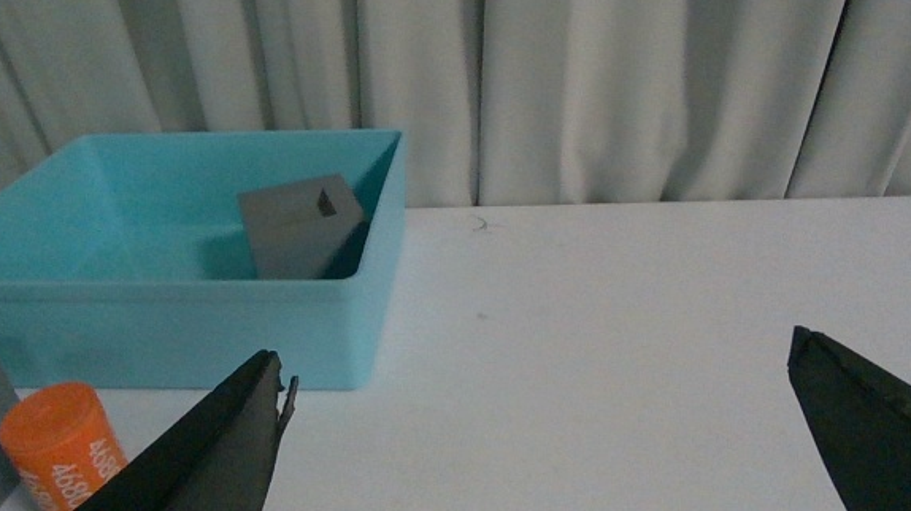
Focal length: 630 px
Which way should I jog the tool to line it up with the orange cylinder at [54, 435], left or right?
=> left
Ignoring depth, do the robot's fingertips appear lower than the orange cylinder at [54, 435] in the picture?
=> no
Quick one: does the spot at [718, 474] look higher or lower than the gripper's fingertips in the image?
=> lower
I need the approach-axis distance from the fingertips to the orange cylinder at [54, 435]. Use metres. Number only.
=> 0.145
